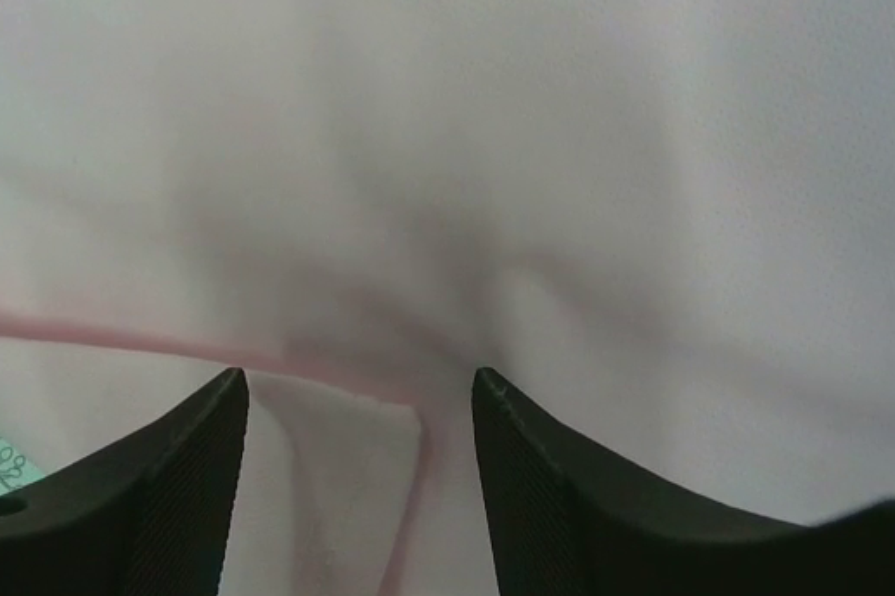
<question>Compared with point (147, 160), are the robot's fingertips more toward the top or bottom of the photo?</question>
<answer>bottom</answer>
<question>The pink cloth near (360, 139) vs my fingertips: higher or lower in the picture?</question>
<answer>higher</answer>
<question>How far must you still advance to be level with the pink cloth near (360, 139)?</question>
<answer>3.8 centimetres</answer>
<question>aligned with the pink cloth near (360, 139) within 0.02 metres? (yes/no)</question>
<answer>no</answer>
